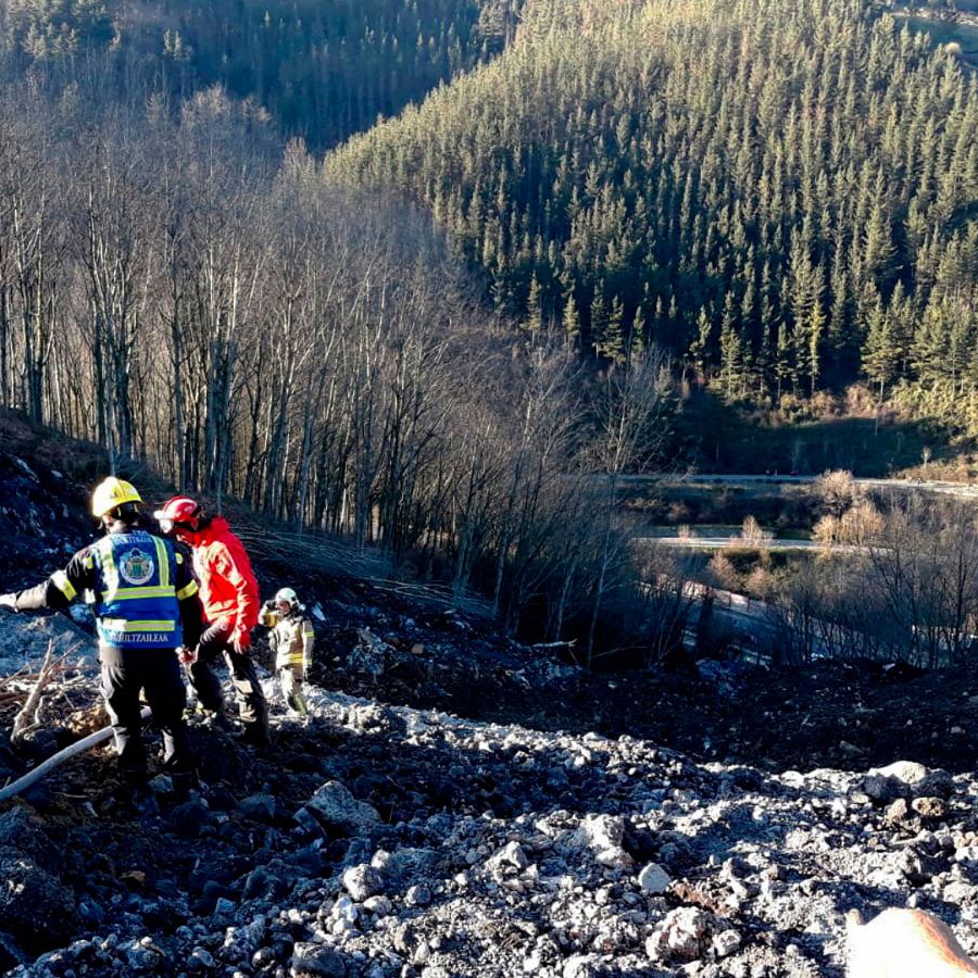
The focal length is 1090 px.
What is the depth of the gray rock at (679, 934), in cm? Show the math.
Opposite edges: (647, 938), (711, 938)
Real span ≈ 26.4 cm
Span in pixels = 711 - 647 = 64 px
Depth = focal length × real span / span in pixels = 1090 × 26.4 / 64 = 449.6 cm
